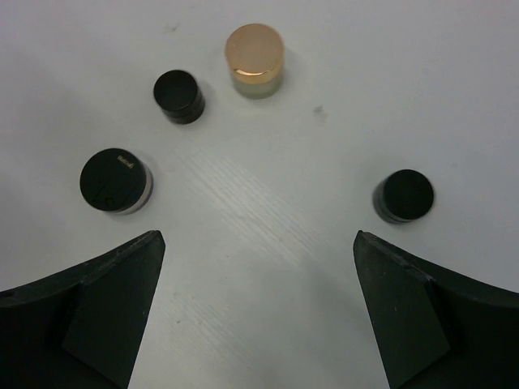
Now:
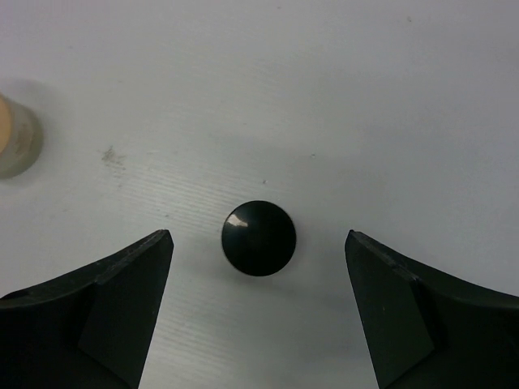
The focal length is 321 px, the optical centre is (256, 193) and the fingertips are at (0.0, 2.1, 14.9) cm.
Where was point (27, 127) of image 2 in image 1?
[282, 72]
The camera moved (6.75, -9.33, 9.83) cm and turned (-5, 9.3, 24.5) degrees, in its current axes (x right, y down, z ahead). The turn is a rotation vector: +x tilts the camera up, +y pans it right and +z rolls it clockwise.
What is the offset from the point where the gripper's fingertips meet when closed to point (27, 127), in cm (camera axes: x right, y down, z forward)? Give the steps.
Same point in image 1: (282, 72)
Lens distortion: small
Without the rotation = (282, 72) rotated by (5, -9.3, -24.5) degrees = (170, 49)
Shift in x = 170 − 27 = 143 px
Pixels from centre = 170 − 256 = -86 px
Depth = (focal length × move right − pixels from centre × move ahead) ÷ shift = (321 × 6.75 − (-86) × 9.83) ÷ 143 = (2166.75 − (-845.38)) ÷ 143 = 3012.13 ÷ 143 = 21.1 cm
Right of the camera ≈ -15.3 cm
Down from the camera ≈ -4.4 cm
Offset = (right, down, depth) − fingertips = (-15.3, -4.4, 21.1) − (0.0, 2.1, 14.9) = (-15.3, -6.5, 6.2) cm
Between the fingers? no
